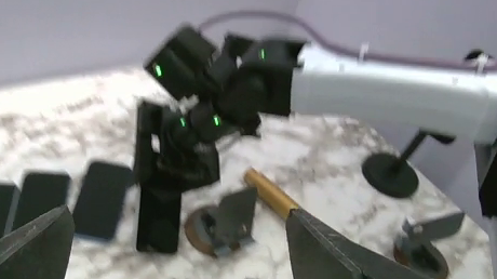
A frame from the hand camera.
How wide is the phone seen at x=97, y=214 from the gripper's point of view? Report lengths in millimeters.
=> Approx. 69 millimeters.
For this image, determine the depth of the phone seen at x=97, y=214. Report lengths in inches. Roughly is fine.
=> Approx. 25 inches.
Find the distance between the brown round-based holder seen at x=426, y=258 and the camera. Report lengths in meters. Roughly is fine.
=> Approx. 0.69 meters.
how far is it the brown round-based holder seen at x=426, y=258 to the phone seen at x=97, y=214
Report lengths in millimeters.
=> Approx. 532 millimeters.
